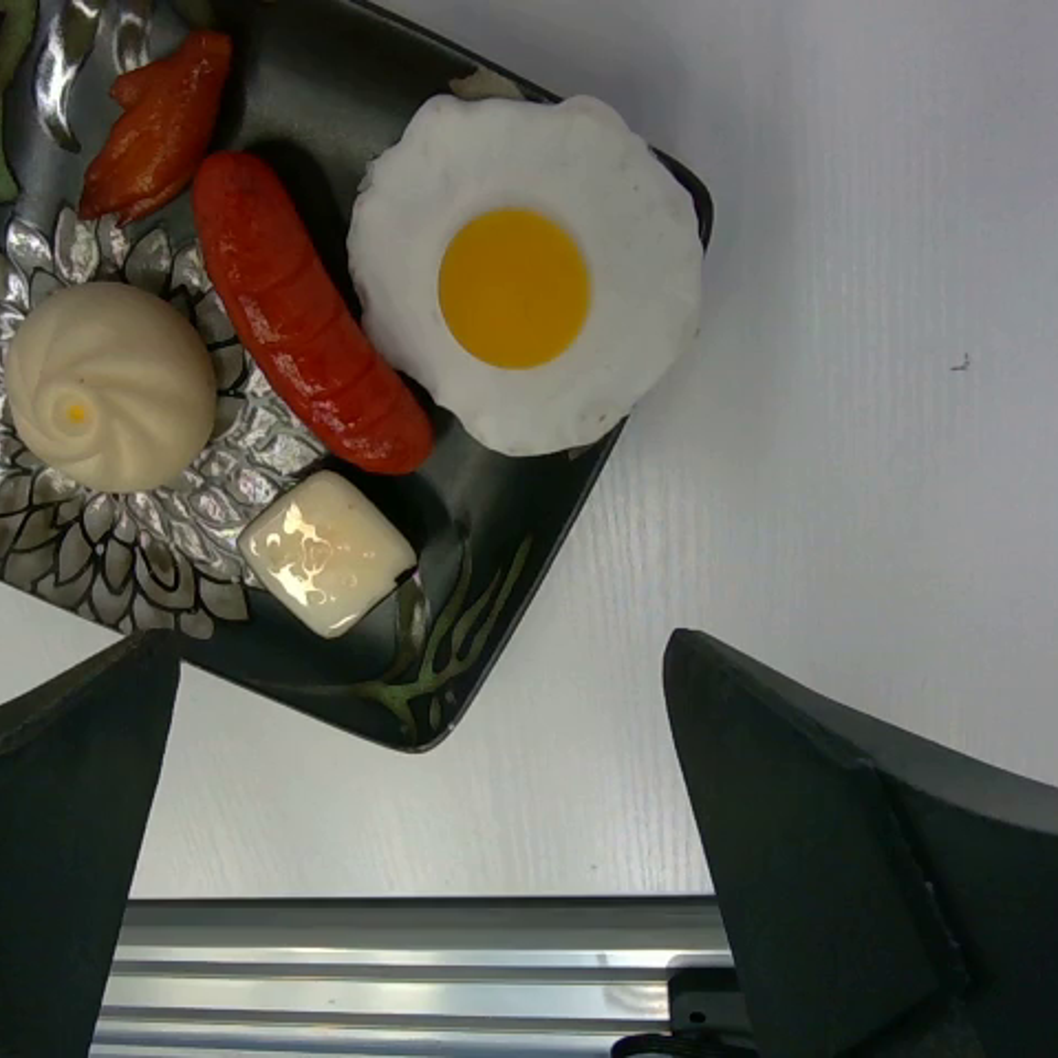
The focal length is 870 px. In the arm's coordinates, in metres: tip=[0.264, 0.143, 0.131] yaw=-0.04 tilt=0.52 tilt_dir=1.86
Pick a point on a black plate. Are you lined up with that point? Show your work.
Black plate: at (333, 76)
Going straight down, the gripper lands at: (488, 470)
Gap right in the picture ≈ -0.039 m
Gap up in the picture ≈ 0.101 m
Picture right, in the arm's axes = (cos(yaw), sin(yaw)) = (cos(-0.04), sin(-0.04)) = (0.999, -0.040)
Picture up, in the arm's axes = (-sin(yaw), cos(yaw)) = (0.040, 0.999)
Move = gap right * picture right + gap up * picture up = -0.039 * (0.999, -0.040) + 0.101 * (0.040, 0.999) = (-0.035, 0.102) m
Target = tip + move = (0.264, 0.143) + (-0.035, 0.102) = (0.229, 0.245) m
Length of the move = sqrt((-0.035)^2 + 0.102^2) = 0.108 m
Lined up (within 0.02 m)? 0.108 >= 0.02, so no
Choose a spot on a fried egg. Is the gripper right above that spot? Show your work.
Fried egg: at (523, 247)
Going straight down, the gripper lands at: (488, 470)
Gap right in the picture ≈ 0.010 m
Gap up in the picture ≈ 0.061 m
Picture right, in the arm's axes = (cos(yaw), sin(yaw)) = (cos(-0.04), sin(-0.04)) = (0.999, -0.040)
Picture up, in the arm's axes = (-sin(yaw), cos(yaw)) = (0.040, 0.999)
Move = gap right * picture right + gap up * picture up = 0.010 * (0.999, -0.040) + 0.061 * (0.040, 0.999) = (0.012, 0.061) m
Target = tip + move = (0.264, 0.143) + (0.012, 0.061) = (0.276, 0.204) m
Length of the move = sqrt(0.012^2 + 0.061^2) = 0.062 m
Lined up (within 0.02 m)? 0.062 >= 0.02, so no
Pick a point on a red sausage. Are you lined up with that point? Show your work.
Red sausage: at (294, 320)
Going straight down, the gripper lands at: (488, 470)
Gap right in the picture ≈ -0.047 m
Gap up in the picture ≈ 0.044 m
Picture right, in the arm's axes = (cos(yaw), sin(yaw)) = (cos(-0.04), sin(-0.04)) = (0.999, -0.040)
Picture up, in the arm's axes = (-sin(yaw), cos(yaw)) = (0.040, 0.999)
Move = gap right * picture right + gap up * picture up = -0.047 * (0.999, -0.040) + 0.044 * (0.040, 0.999) = (-0.045, 0.046) m
Target = tip + move = (0.264, 0.143) + (-0.045, 0.046) = (0.219, 0.189) m
Length of the move = sqrt((-0.045)^2 + 0.046^2) = 0.064 m
Lined up (within 0.02 m)? 0.064 >= 0.02, so no
